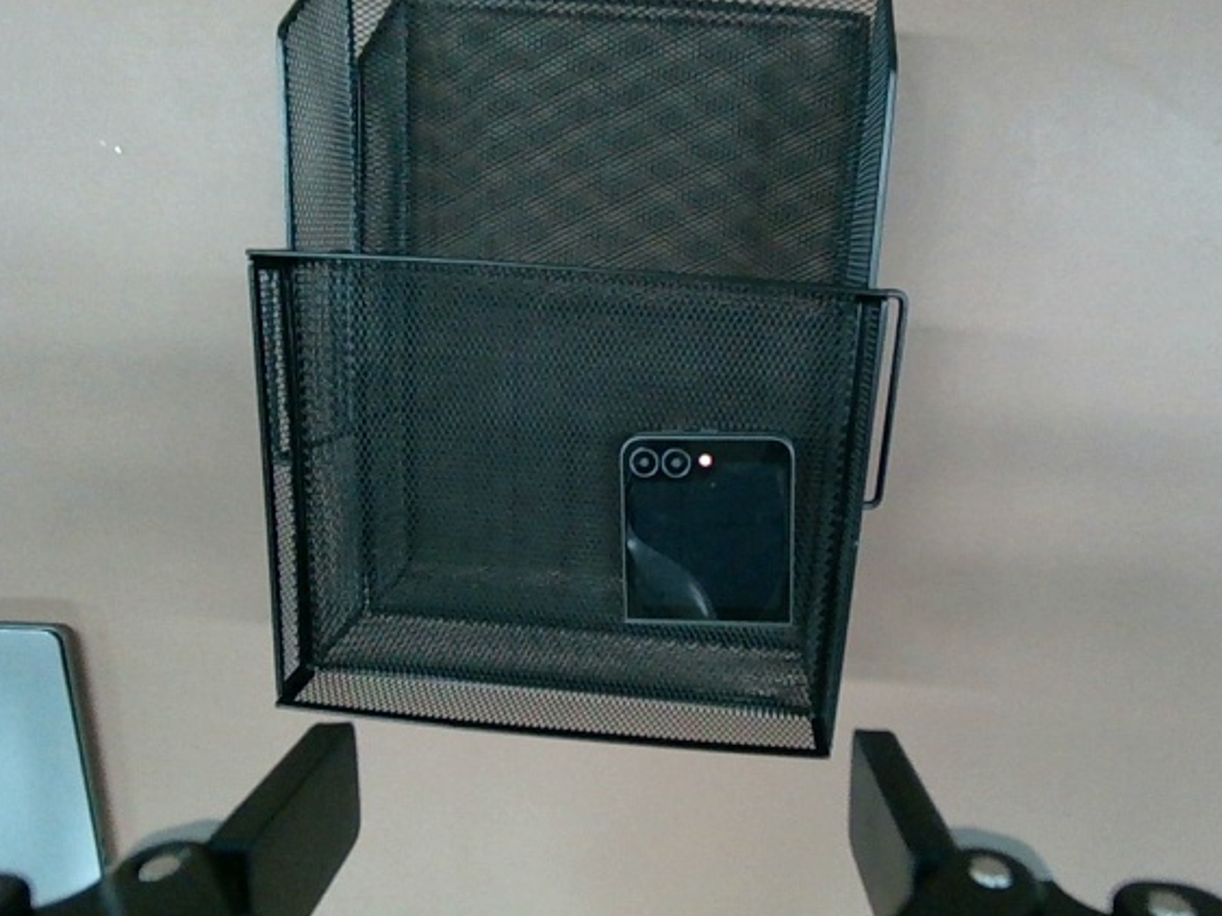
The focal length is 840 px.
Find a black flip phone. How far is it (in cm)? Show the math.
Position in the image: (708, 495)
Edges: (707, 435), (707, 621)
Apparent size = 621 - 435 = 186 px
Physical size ~ 8.0 cm
Depth = focal length * physical size / apparent size = 840 * 8.0 / 186 = 36.1 cm
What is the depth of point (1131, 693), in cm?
50.6
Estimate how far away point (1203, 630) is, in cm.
49.4
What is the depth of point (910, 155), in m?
0.44
